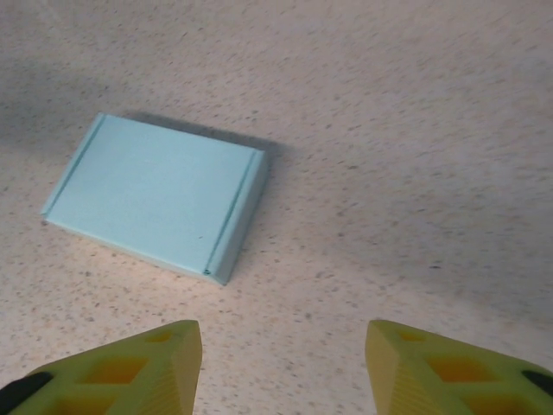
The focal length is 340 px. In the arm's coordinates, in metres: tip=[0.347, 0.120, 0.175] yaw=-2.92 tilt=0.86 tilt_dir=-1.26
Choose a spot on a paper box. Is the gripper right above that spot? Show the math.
Paper box: pixel (160, 194)
Where the gripper would land: (307, 346)
Offset right in the image ≈ -0.105 m
Offset up in the image ≈ 0.108 m
Image right, in the arm's axes = (cos(yaw), sin(yaw)) = (cos(-2.92), sin(-2.92)) = (-0.976, -0.220)
Image up, in the arm's axes = (-sin(yaw), cos(yaw)) = (0.220, -0.976)
Move = offset right * image right + offset up * image up = -0.105 * (-0.976, -0.220) + 0.108 * (0.220, -0.976) = (0.126, -0.082) m
Goal = tip + move = (0.347, 0.120) + (0.126, -0.082) = (0.473, 0.038) m
Length of the move = sqrt(0.126^2 + (-0.082)^2) = 0.150 m
Lined up (within 0.02 m)? 0.150 >= 0.02, so no
